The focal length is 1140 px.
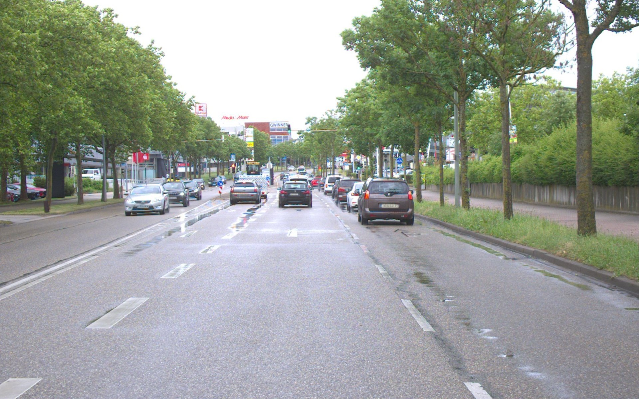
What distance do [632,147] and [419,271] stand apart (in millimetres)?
21925

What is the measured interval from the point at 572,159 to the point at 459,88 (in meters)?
9.67

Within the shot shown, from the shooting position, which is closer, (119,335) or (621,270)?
(119,335)

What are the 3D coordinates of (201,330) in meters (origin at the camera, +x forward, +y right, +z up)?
(11.64, -1.19, -1.37)

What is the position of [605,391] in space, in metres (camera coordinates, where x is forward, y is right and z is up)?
(8.50, 2.15, -1.45)

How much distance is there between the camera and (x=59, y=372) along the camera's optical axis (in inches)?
354

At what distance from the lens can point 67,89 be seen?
46.9 m

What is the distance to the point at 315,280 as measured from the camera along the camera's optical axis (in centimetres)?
1717

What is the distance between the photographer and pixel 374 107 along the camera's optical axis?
70833 millimetres

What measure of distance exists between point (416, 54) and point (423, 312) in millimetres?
33203

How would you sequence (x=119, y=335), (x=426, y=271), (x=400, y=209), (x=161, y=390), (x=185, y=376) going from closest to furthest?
(x=161, y=390)
(x=185, y=376)
(x=119, y=335)
(x=426, y=271)
(x=400, y=209)

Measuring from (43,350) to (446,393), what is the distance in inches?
152

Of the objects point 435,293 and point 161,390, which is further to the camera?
point 435,293

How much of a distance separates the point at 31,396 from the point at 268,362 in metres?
2.19

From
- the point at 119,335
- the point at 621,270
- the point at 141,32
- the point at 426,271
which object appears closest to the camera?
the point at 119,335

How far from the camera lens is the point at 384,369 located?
934cm

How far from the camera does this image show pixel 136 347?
10.5m

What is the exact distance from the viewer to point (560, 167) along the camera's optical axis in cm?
4883

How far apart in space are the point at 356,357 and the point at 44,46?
3255 centimetres

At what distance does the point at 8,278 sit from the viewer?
17758 mm

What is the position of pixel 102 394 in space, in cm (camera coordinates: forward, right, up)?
(821, -155, -143)

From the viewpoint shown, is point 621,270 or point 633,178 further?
point 633,178

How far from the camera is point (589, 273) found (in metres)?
19.0
